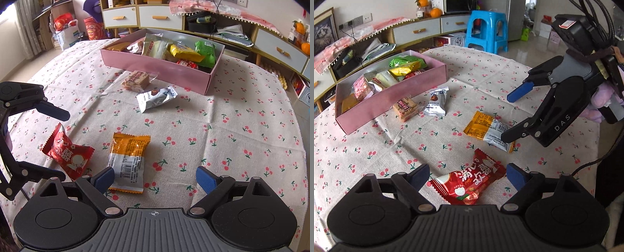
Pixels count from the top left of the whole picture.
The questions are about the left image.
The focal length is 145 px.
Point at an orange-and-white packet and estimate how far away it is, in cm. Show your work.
Location: (127, 160)
Edge pixels: (108, 159), (144, 164)
Size in the image = sqrt((144 - 108)**2 + (164 - 159)**2) = 36 px
Physical size ~ 4.2 cm
Depth = focal length * physical size / size in the image = 145 * 4.2 / 36 = 16.9 cm
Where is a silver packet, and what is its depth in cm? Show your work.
Location: (155, 98)
Edge pixels: (138, 104), (174, 89)
Size in the image = sqrt((174 - 138)**2 + (104 - 89)**2) = 39 px
Physical size ~ 6.2 cm
Depth = focal length * physical size / size in the image = 145 * 6.2 / 39 = 23.1 cm
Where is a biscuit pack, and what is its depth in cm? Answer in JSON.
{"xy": [136, 80], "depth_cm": 23.9}
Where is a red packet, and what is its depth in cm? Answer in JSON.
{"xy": [68, 153], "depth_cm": 15.4}
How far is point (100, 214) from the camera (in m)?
0.056
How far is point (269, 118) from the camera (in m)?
0.208
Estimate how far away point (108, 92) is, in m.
0.251
